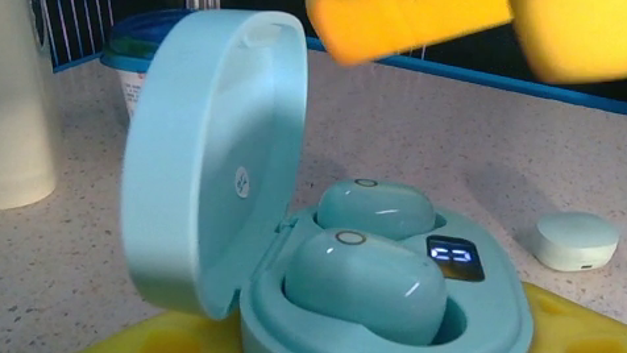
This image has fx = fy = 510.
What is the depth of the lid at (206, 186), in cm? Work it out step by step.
Actual span ≈ 3.6 cm
Edge pixels: (183, 310), (239, 11)
Span in pixels = √((239 - 183)² + (310 - 11)²) = 304 px
Depth = focal length × actual span / span in pixels = 510 × 3.6 / 304 = 6.0 cm
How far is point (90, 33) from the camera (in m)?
0.647
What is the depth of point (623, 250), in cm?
37.7
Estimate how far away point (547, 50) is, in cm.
6.1
